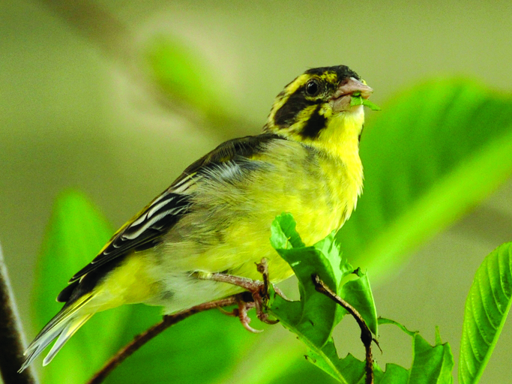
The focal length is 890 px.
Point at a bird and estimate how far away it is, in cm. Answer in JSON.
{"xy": [230, 209], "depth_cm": 24.1}
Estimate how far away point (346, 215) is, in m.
0.24
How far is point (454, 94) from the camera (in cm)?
23.8
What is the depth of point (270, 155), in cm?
25.2
